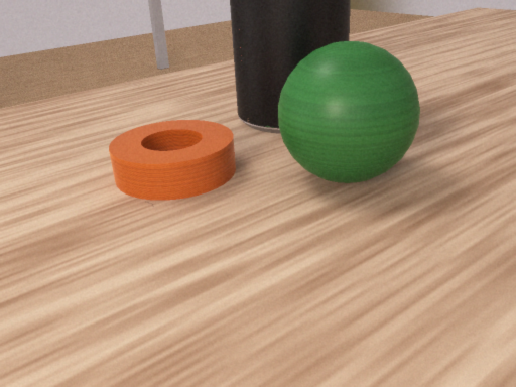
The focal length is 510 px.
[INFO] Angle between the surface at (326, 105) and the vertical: 26 deg
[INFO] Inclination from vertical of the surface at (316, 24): 0 deg
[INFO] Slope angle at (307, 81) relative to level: 50 deg
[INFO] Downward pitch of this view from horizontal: 27 deg
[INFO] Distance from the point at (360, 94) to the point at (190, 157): 84 millimetres
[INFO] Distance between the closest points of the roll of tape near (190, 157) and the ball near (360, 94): 26 millimetres
